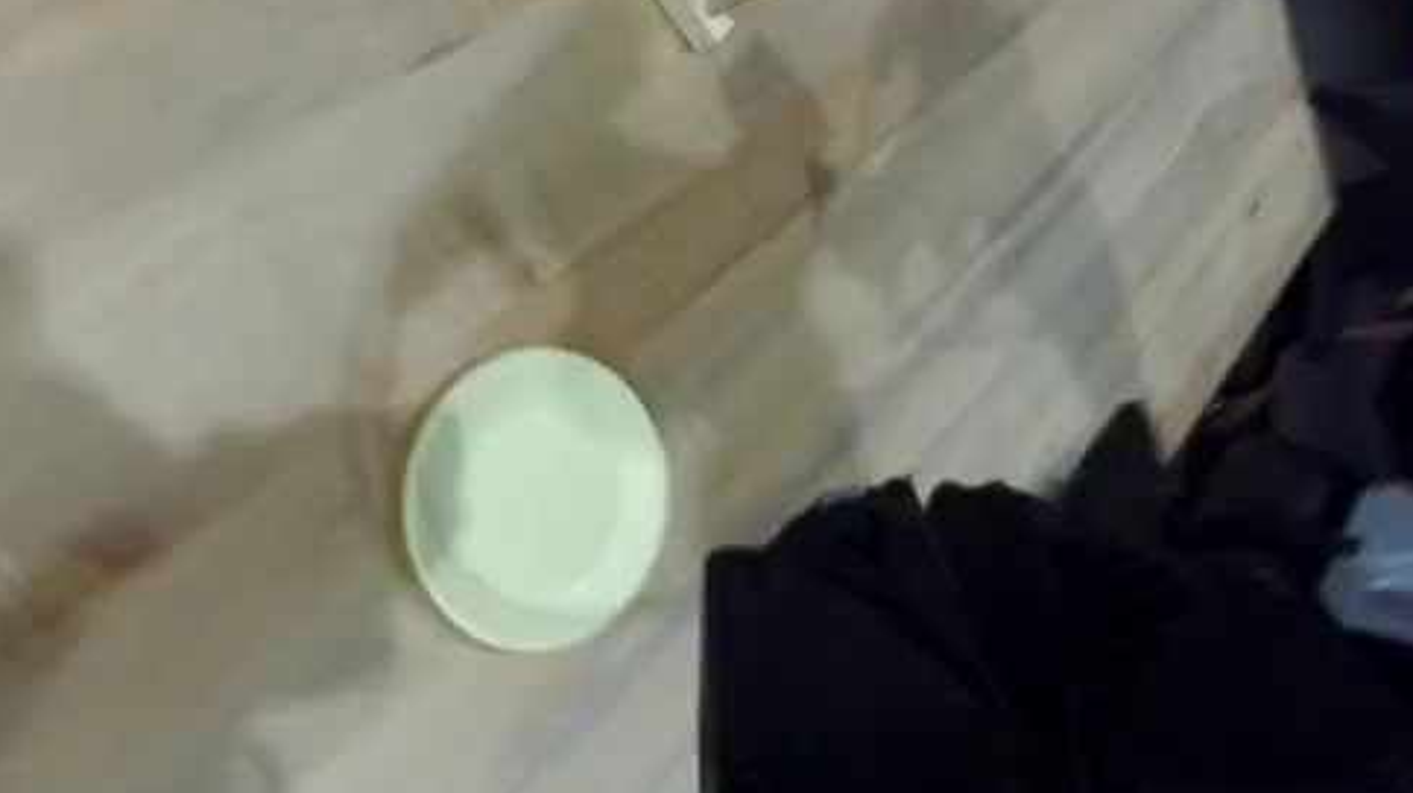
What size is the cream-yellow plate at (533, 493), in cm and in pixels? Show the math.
Actual size ≈ 11.5 cm
Edge pixels: (535, 349), (535, 651)
Size in pixels = 651 − 349 = 302 px
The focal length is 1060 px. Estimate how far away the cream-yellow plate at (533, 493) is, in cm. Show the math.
Distance = focal length × actual size / size in pixels = 1060 × 11.5 / 302 = 40.4 cm
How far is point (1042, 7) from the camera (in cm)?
63.8
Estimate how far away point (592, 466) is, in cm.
42.2
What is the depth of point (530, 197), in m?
0.412
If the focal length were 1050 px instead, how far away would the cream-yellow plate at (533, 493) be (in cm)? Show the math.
Distance = focal length × actual size / size in pixels = 1050 × 11.5 / 302 = 40.0 cm
